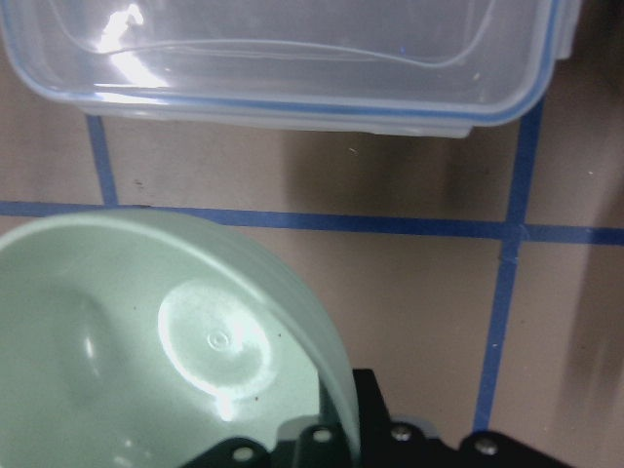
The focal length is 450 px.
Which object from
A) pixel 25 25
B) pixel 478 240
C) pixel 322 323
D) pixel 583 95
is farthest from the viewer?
pixel 478 240

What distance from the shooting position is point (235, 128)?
25.1 centimetres

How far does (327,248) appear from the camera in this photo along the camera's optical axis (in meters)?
0.27

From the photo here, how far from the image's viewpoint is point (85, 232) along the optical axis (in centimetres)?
13.8

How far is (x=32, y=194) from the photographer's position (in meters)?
0.28

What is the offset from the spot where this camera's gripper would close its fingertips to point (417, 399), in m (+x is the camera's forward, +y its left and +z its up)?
(0.138, -0.056, -0.051)

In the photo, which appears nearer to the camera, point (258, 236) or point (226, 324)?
point (226, 324)

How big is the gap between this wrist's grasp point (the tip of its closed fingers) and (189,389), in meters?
0.08

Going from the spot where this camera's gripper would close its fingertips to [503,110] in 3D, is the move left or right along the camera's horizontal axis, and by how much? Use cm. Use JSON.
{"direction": "right", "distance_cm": 5.4}

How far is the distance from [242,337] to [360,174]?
0.11 meters

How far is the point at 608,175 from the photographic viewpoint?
23.2cm

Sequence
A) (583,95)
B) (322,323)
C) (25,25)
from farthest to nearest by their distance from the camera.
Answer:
(583,95) > (25,25) > (322,323)

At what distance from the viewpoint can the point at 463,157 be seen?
0.785 ft

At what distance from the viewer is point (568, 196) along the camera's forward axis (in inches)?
9.40

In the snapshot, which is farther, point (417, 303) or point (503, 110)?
point (417, 303)

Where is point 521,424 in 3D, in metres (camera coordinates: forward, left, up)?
(0.294, -0.135, -0.124)

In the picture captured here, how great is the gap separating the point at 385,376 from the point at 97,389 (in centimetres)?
17.8

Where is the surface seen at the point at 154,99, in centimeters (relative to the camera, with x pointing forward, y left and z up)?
(17.2, 6.1, 5.1)

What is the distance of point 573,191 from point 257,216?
172 mm

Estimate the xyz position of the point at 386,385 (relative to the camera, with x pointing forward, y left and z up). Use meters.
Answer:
(0.297, -0.048, -0.099)

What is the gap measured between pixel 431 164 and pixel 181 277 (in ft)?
0.47

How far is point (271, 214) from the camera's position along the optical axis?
0.871 ft

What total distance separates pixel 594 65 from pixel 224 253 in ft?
0.66

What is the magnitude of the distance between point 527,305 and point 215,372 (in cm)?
18.1

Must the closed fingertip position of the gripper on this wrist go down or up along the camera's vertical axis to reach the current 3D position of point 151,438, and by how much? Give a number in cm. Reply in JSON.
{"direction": "down", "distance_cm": 2.8}

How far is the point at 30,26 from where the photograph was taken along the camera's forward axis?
17.2 centimetres

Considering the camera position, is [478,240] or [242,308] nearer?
[242,308]
